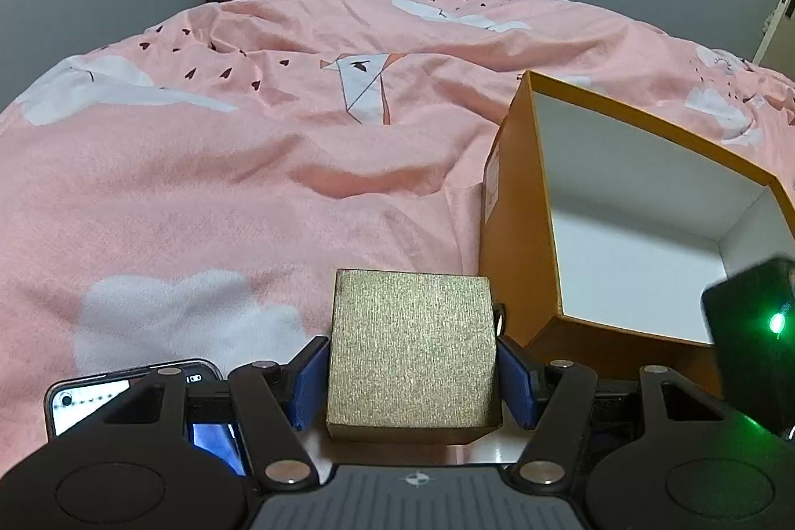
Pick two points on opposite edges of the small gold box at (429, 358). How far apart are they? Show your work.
Real size ≈ 5.2 cm
Edge pixels: (330, 353), (495, 362)
Size in the image = √((495 − 330)² + (362 − 353)²) = 165 px
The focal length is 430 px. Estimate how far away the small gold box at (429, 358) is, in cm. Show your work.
Depth = focal length × real size ÷ size in the image = 430 × 5.2 ÷ 165 = 13.6 cm
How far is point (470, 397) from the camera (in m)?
0.13
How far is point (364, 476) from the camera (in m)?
0.06
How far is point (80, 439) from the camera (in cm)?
5.4
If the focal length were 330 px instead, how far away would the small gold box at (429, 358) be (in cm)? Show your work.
Depth = focal length × real size ÷ size in the image = 330 × 5.2 ÷ 165 = 10.4 cm
